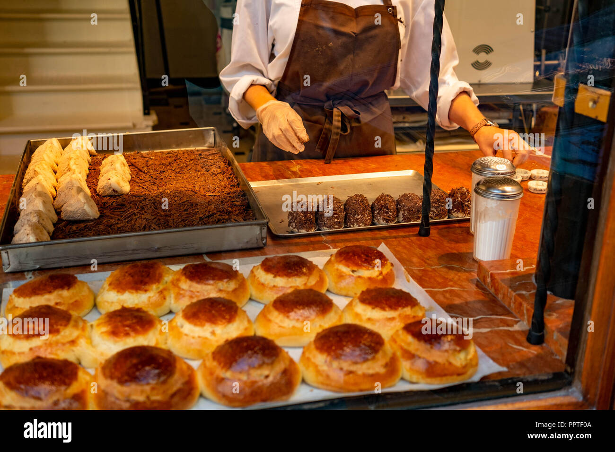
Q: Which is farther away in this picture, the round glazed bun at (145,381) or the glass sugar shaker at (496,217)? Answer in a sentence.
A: Comparing the glass sugar shaker at (496,217) and the round glazed bun at (145,381), the more distant object is the glass sugar shaker.
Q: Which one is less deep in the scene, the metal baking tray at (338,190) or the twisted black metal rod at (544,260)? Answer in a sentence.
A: Checking the metal baking tray at (338,190) against the twisted black metal rod at (544,260), the one with less depth is the twisted black metal rod.
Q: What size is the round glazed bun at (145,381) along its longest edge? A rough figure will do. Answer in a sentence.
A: The longest visible dimension of the round glazed bun at (145,381) is 12 centimeters.
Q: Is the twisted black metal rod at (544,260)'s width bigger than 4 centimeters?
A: no
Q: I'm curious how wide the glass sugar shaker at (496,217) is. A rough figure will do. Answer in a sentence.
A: Width-wise, the glass sugar shaker at (496,217) comes in at 6 centimeters.
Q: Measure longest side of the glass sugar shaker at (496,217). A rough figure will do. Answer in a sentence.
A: Judging from the image, the glass sugar shaker at (496,217) is about 12 centimeters long.
